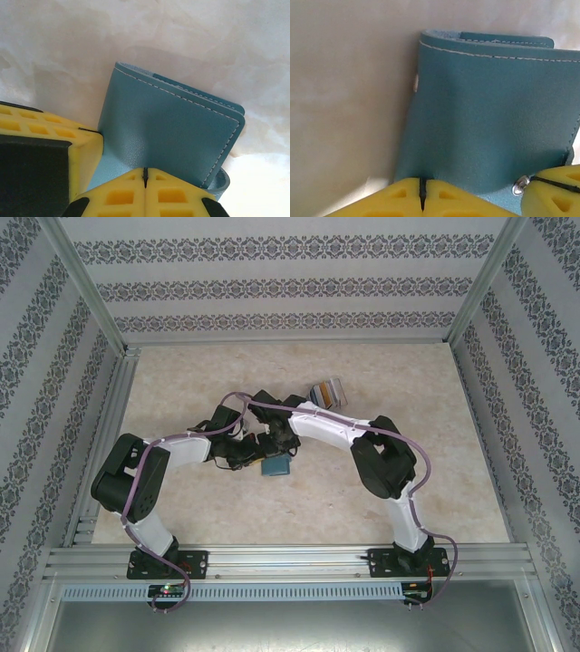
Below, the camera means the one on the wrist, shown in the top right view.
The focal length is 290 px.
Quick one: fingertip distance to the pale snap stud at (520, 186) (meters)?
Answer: 0.041 m
